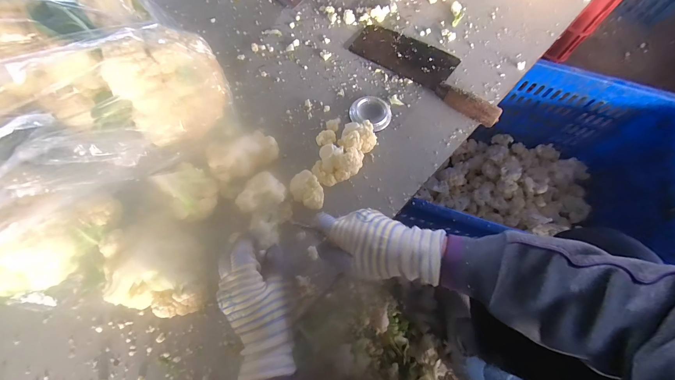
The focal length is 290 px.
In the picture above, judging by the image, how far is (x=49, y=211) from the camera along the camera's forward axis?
0.295 m

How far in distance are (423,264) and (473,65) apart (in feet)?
1.230

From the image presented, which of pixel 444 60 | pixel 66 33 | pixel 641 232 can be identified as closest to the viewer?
pixel 66 33

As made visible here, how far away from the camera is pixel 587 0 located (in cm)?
53.7

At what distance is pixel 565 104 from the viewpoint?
1.910 ft

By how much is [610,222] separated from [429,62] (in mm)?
550

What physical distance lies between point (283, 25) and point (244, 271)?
432 millimetres

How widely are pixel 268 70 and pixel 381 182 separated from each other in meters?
0.264

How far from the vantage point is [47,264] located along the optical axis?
30.6 centimetres

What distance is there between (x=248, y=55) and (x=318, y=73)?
4.88 inches

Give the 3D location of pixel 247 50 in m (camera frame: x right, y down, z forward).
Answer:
(-0.151, -0.236, 0.484)

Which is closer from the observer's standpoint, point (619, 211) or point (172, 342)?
point (172, 342)

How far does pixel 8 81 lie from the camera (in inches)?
10.10

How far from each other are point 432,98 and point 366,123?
5.25 inches

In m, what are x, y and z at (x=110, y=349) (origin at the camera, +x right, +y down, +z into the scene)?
(-0.261, 0.183, 0.329)

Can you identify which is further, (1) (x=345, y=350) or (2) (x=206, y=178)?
(1) (x=345, y=350)

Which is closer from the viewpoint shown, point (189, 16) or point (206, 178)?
point (206, 178)

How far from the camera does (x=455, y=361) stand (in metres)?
0.560

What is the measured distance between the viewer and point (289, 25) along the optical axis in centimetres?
50.6

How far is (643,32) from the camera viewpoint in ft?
3.027

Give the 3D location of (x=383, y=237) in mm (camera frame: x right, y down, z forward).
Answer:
(48, 49, 297)

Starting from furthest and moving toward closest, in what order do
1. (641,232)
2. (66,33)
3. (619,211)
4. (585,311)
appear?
(619,211)
(641,232)
(66,33)
(585,311)

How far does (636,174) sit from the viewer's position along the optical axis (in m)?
0.575
